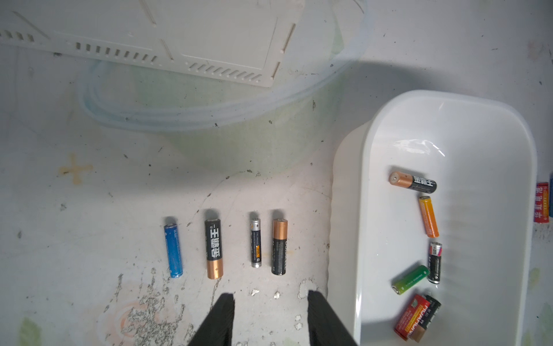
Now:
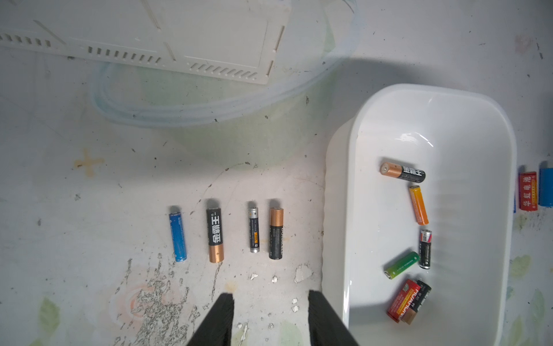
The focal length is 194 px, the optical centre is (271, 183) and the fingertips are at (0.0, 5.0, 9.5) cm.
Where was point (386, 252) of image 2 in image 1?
[394, 265]
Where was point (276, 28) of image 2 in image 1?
[286, 27]
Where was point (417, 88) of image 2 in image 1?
[435, 94]
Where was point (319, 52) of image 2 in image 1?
[327, 54]
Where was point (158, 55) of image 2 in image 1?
[154, 53]
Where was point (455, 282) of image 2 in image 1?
[468, 299]
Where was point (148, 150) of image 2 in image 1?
[141, 156]
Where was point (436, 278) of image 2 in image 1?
[446, 293]
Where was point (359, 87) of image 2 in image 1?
[368, 92]
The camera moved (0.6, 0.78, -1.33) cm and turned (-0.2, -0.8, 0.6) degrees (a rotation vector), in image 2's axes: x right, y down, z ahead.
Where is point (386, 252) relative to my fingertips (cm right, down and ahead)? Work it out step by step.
In image 1: (394, 265)
Lens distortion: small
With the camera's turn undone = (394, 265) rotated by (0.2, 0.8, -0.6) degrees = (399, 264)
Parallax in x = 399 - 386 = 13 px
Pixels from centre = 399 - 271 = 128 px
Depth = (focal length · move right - pixels from centre · move ahead) / parallax = (194 · 0.6 - 128 · (-1.33)) / 13 = (116.4 - (-170.24)) / 13 = 286.64 / 13 = 22.0 cm
Right of the camera ≈ 13.1 cm
Down from the camera ≈ 7.3 cm
From the fingertips = (right, down, depth) - fingertips = (13.1, 7.3, 22.0) - (0.0, 5.0, 9.5) = (13.1, 2.3, 12.5) cm
Between the fingers? no
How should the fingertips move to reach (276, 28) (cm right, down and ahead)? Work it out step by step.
In image 1: (286, 27)
Lens distortion: small
With the camera's turn undone = (286, 27) rotated by (0.2, 0.8, -0.6) degrees = (287, 26)
Parallax in x = 287 - 276 = 11 px
Pixels from centre = 287 - 271 = 16 px
Depth = (focal length · move right - pixels from centre · move ahead) / parallax = (194 · 0.6 - 16 · (-1.33)) / 11 = (116.4 - (-21.28)) / 11 = 137.68 / 11 = 12.5 cm
Right of the camera ≈ 0.4 cm
Down from the camera ≈ -9.3 cm
From the fingertips = (right, down, depth) - fingertips = (0.4, -9.3, 12.5) - (0.0, 5.0, 9.5) = (0.4, -14.3, 3.0) cm
Between the fingers? no
